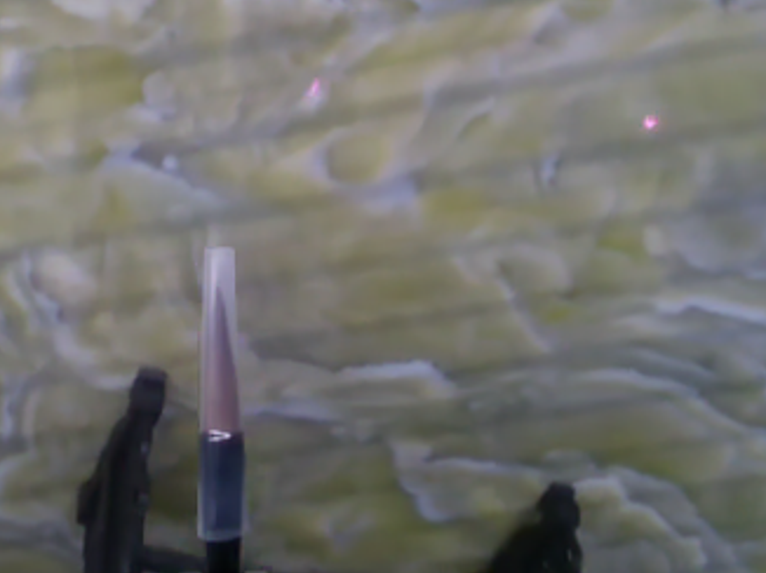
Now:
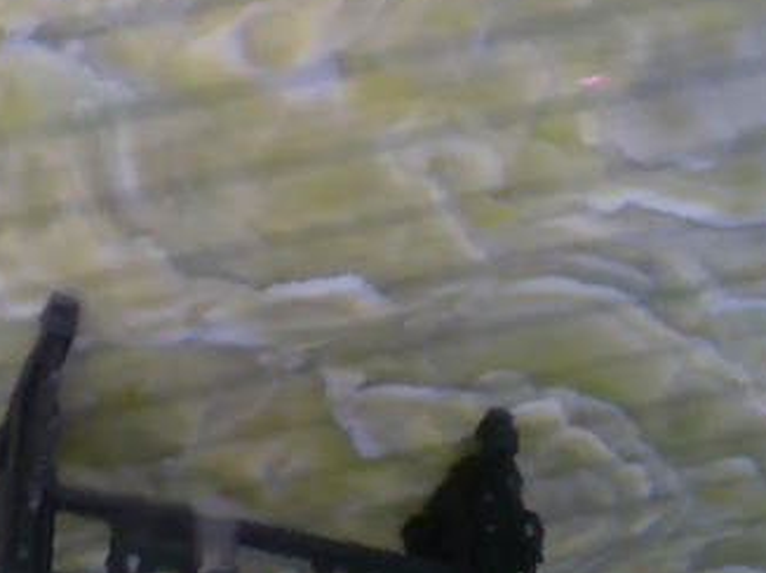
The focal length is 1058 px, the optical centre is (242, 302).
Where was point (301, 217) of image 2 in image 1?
[374, 310]
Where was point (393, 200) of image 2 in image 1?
[462, 298]
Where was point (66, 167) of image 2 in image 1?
[159, 263]
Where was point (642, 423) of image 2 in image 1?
[699, 501]
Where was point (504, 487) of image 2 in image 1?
[563, 560]
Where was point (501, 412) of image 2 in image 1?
[563, 486]
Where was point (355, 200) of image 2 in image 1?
[426, 297]
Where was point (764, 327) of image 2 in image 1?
out of view
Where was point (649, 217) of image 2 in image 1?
[711, 319]
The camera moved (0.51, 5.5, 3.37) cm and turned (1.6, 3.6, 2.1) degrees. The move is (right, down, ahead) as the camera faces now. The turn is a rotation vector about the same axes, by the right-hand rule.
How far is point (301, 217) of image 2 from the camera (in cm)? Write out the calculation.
Same point in image 1: (374, 310)
Lens distortion: small
With the camera's turn undone = (374, 310) rotated by (-1.6, -3.6, -2.1) degrees = (308, 336)
Disparity in y = 336 - 217 = 119 px
Pixels from centre = 336 - 302 = 34 px
Depth = (focal length * move down - pixels from centre * move ahead) / disparity = (1058 * 5.5 - 34 * 3.37) / 119 = (5819 - 114.58) / 119 = 5704.42 / 119 = 47.9 cm
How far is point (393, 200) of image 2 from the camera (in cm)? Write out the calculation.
Same point in image 1: (462, 298)
Lens distortion: small
With the camera's turn undone = (462, 298) rotated by (-1.6, -3.6, -2.1) degrees = (394, 321)
Disparity in y = 321 - 200 = 121 px
Pixels from centre = 321 - 302 = 19 px
Depth = (focal length * move down - pixels from centre * move ahead) / disparity = (1058 * 5.5 - 19 * 3.37) / 121 = (5819 - 64.03) / 121 = 5754.97 / 121 = 47.6 cm
